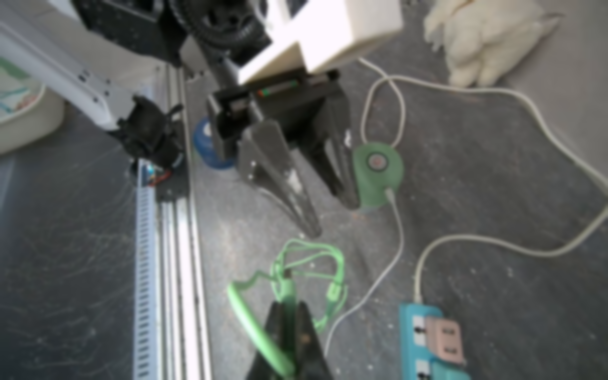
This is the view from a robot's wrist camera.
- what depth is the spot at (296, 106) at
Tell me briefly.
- Its depth is about 14.8 cm.
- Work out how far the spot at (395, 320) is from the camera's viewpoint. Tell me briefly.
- 32.9 cm from the camera.
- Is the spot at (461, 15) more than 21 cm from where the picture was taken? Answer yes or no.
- Yes.
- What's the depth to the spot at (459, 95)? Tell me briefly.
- Its depth is about 45.8 cm.
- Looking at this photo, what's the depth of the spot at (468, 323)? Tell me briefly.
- Approximately 31.8 cm.
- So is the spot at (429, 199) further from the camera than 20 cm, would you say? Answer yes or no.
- Yes.
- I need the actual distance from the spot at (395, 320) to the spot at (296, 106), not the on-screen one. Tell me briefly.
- ~34.1 cm
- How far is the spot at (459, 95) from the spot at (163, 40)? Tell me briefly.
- Roughly 55.3 cm in a straight line.
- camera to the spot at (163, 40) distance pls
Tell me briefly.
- Looks like 16.0 cm.
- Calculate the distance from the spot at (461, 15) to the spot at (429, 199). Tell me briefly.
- Roughly 34.6 cm.
